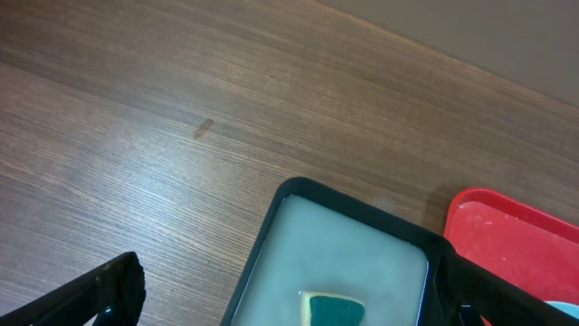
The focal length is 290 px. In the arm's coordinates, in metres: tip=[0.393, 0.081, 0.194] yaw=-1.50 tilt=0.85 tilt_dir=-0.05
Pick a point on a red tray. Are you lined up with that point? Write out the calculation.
Red tray: at (513, 239)
Going straight down, the gripper lands at: (260, 277)
Offset right in the image: about 0.289 m
Offset up in the image: about 0.043 m
Image right, in the arm's axes = (cos(yaw), sin(yaw)) = (cos(-1.50), sin(-1.50)) = (0.071, -0.997)
Image up, in the arm's axes = (-sin(yaw), cos(yaw)) = (0.997, 0.071)
Move = offset right * image right + offset up * image up = 0.289 * (0.071, -0.997) + 0.043 * (0.997, 0.071) = (0.063, -0.285) m
New position = tip + move = (0.393, 0.081) + (0.063, -0.285) = (0.456, -0.204) m
Distance to move = sqrt(0.063^2 + (-0.285)^2) = 0.292 m
Lined up (within 0.02 m)? 0.292 >= 0.02, so no
